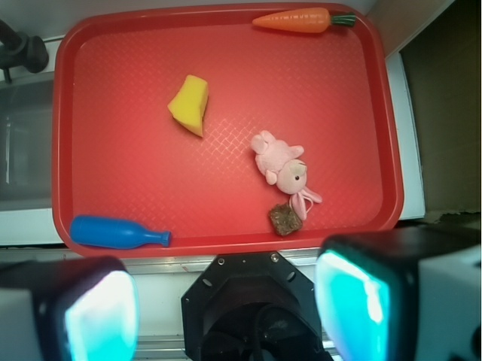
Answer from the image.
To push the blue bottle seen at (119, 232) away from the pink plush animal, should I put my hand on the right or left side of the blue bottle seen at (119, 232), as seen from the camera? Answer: Right.
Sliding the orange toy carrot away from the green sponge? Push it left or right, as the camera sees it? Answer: Right.
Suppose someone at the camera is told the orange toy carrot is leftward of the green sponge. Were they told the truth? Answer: No.
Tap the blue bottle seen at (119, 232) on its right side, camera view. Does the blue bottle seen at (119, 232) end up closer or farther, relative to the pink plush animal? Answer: Farther.
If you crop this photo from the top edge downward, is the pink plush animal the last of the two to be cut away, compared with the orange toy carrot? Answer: Yes.
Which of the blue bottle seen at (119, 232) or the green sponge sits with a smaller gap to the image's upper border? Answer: The green sponge.
